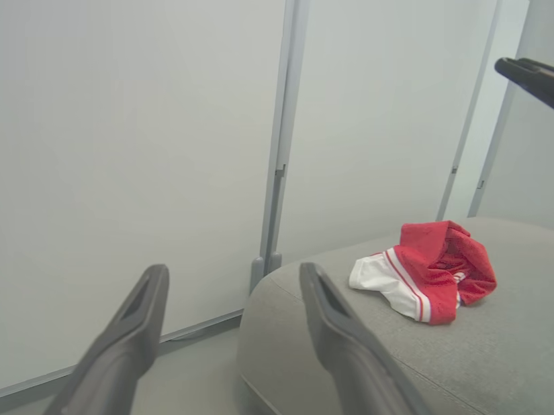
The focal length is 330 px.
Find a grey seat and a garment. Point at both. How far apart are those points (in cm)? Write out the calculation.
Grey seat: pixel (539, 375), depth ~ 36.0 cm
Garment: pixel (432, 273), depth ~ 48.1 cm
Gap in the image plane ~ 11.8 cm
Depth gap = 48.1 - 36.0 = 12.1 cm
Straight-line distance = sqrt(gap in the image plane**2 + depth gap**2) = sqrt(11.8**2 + 12.1**2) = 16.9 cm
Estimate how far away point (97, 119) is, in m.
0.582
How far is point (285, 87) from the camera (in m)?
0.838
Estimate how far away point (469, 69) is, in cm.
138.1
